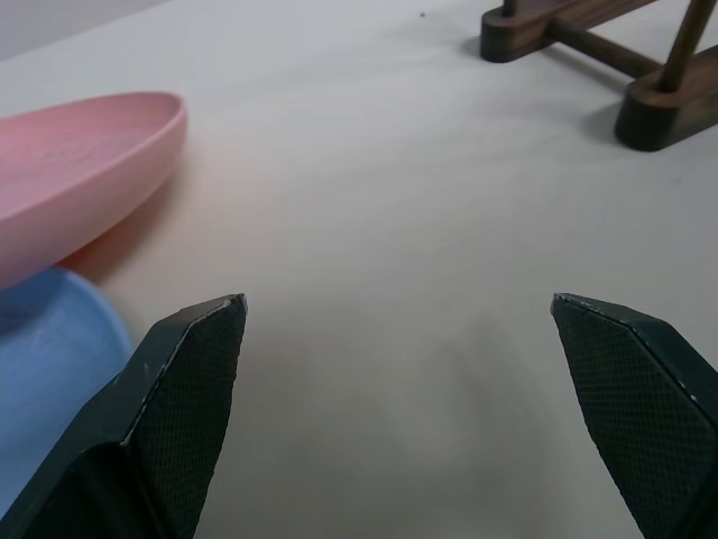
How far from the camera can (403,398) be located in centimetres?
12.4

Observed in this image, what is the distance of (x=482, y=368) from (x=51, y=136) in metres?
0.267

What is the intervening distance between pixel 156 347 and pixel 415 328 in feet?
0.279

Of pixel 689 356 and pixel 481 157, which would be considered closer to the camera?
pixel 689 356

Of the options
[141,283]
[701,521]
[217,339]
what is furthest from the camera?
[141,283]

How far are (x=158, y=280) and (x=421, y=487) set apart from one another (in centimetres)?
12.3

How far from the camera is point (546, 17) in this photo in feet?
0.774

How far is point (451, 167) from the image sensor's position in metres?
0.189

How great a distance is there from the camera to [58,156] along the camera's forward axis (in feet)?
0.791

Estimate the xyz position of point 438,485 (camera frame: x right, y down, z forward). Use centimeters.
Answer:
(1.8, 5.0, 10.3)

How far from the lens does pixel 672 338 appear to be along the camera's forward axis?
7.1 centimetres

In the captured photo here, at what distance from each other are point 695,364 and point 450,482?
59 millimetres

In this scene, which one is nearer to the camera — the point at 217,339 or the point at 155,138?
the point at 217,339

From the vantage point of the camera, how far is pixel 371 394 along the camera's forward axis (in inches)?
4.91

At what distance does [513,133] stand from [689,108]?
0.066 meters

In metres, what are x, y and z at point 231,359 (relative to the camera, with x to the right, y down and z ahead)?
(-0.026, 0.018, 0.091)

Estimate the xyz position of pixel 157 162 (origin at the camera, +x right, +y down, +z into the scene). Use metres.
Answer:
(-0.076, -0.041, 0.166)

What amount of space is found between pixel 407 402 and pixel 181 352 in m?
0.071

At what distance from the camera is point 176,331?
7.3cm

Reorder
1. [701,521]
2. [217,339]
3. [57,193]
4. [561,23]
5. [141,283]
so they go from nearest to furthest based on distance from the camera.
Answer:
[701,521], [217,339], [57,193], [141,283], [561,23]

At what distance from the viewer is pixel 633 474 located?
72mm

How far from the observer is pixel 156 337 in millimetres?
72

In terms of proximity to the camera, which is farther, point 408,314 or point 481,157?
point 481,157
